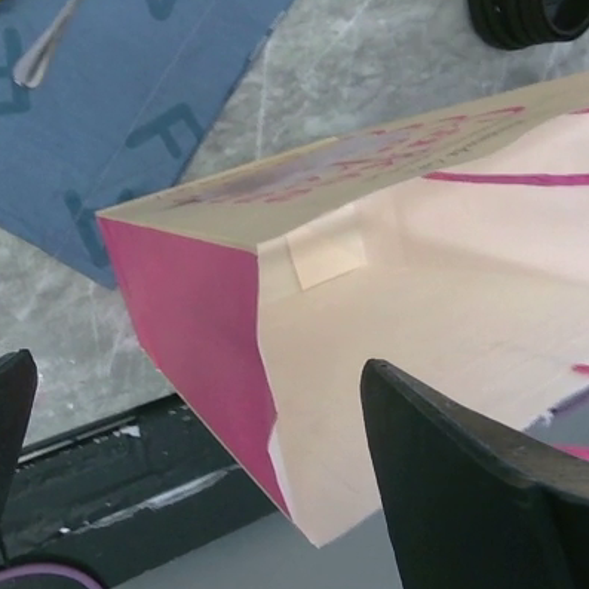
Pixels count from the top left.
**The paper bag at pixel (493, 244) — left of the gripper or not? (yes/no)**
no

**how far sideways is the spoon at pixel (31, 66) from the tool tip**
12.7 centimeters left

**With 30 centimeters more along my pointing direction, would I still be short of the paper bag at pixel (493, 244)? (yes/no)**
no

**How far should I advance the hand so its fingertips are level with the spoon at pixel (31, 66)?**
29.4 centimeters

